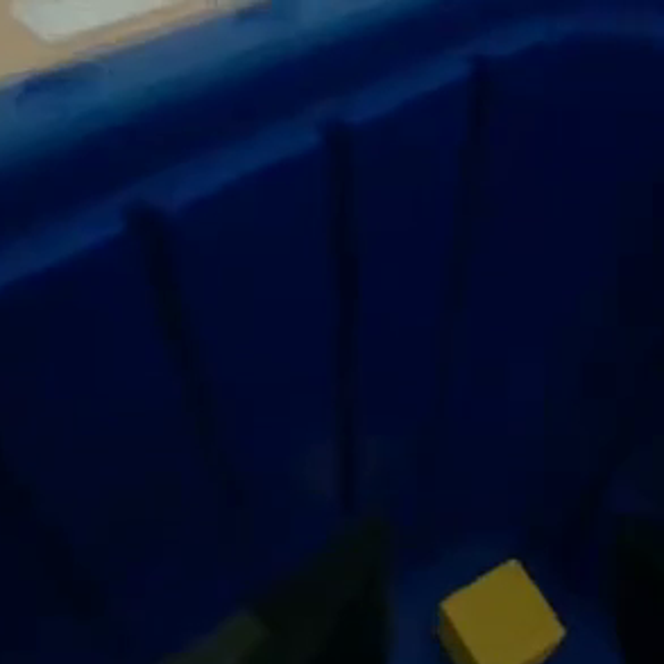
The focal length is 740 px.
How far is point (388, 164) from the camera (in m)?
0.141
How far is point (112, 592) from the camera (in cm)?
16.8
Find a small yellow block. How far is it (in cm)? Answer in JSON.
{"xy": [497, 631], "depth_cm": 23.6}
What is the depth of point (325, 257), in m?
0.146
